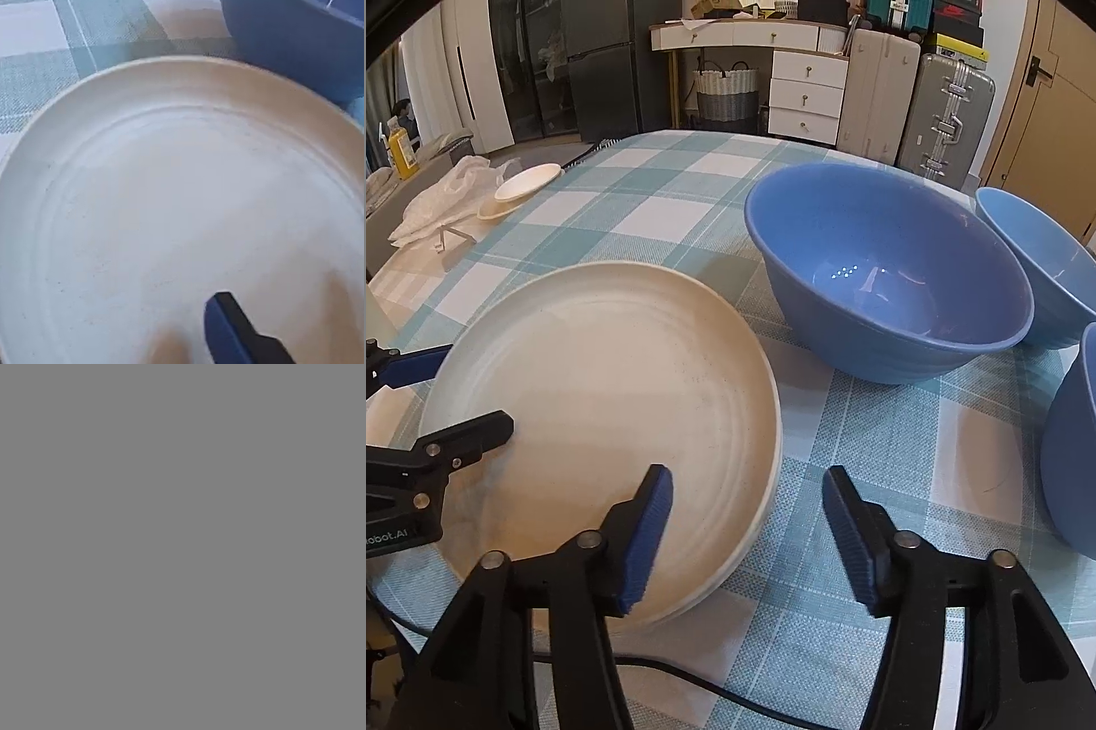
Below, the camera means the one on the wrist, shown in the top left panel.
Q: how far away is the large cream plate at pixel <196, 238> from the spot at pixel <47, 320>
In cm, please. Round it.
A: Roughly 9 centimeters.
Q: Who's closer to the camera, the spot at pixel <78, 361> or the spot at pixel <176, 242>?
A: The spot at pixel <78, 361>.
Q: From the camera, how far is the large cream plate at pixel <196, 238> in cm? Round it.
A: Roughly 21 centimeters.
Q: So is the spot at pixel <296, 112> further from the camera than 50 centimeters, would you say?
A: No.
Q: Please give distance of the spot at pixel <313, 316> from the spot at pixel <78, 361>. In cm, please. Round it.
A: Roughly 12 centimeters.
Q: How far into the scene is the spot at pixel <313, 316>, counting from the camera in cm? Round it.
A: Roughly 20 centimeters.
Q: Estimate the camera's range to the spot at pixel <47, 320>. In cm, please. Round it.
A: Roughly 16 centimeters.
